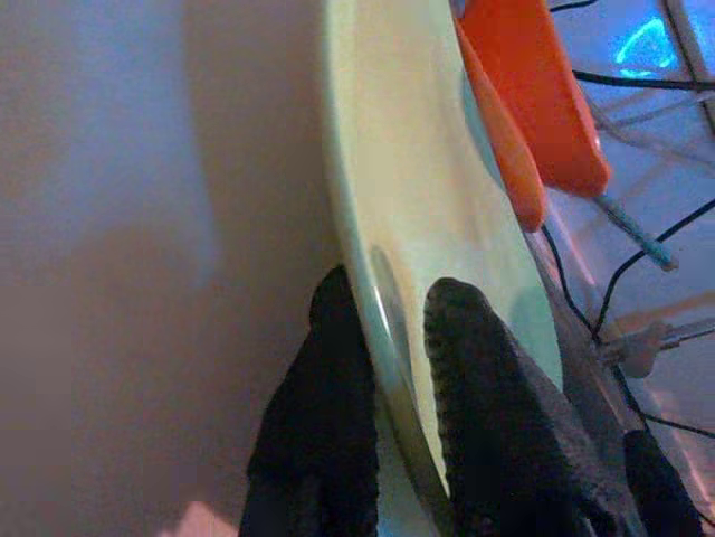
[request] Which lies at the greater depth: the spot at pixel (501, 275) or the spot at pixel (437, 234)?
[reply] The spot at pixel (501, 275)
[request] depth from camera for the spot at pixel (686, 165)
No need to be exact.
[reply] 17 in
[request] Between the spot at pixel (699, 24) and the spot at pixel (447, 281), which is further from where the shot was taken?
[reply] The spot at pixel (699, 24)
[request] Estimate how far from the lens the spot at pixel (494, 497) is. No need to be exact.
[reply] 2 in
[request] How far does the spot at pixel (709, 133) lie from the point of view of this shot? No need to be exact.
[reply] 17 in
[request] Length of the straight line joining the spot at pixel (447, 281) and the spot at pixel (501, 275)? No need to be exact.
[reply] 5 in
[request] How long would a straight line from the spot at pixel (686, 165) to the spot at pixel (699, 24) be? No need to be exact.
[reply] 5 in
